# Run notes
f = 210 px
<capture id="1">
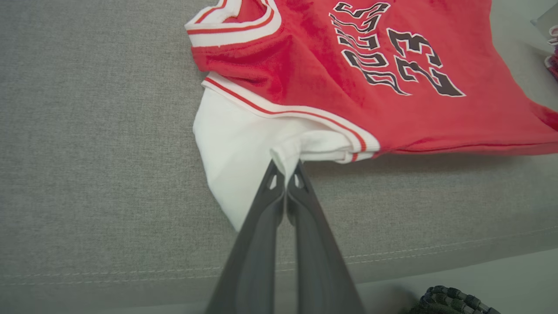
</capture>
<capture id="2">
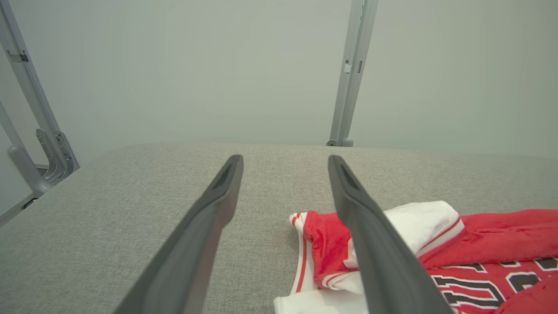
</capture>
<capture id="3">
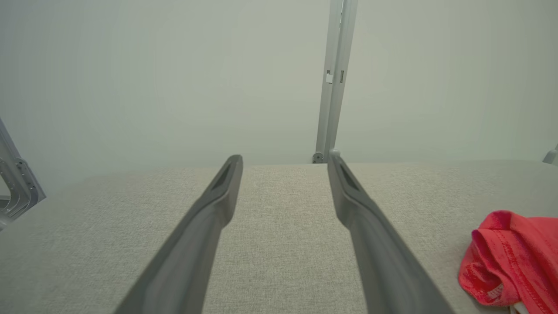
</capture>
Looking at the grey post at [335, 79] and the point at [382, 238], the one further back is the grey post at [335, 79].
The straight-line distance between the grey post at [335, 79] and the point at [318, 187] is 42 cm.
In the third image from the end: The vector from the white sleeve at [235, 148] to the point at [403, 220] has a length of 16 cm.
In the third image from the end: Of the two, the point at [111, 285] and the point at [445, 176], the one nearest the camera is the point at [111, 285].
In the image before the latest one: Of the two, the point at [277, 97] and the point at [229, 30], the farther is the point at [277, 97].
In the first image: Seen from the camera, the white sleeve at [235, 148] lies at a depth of 16 cm.
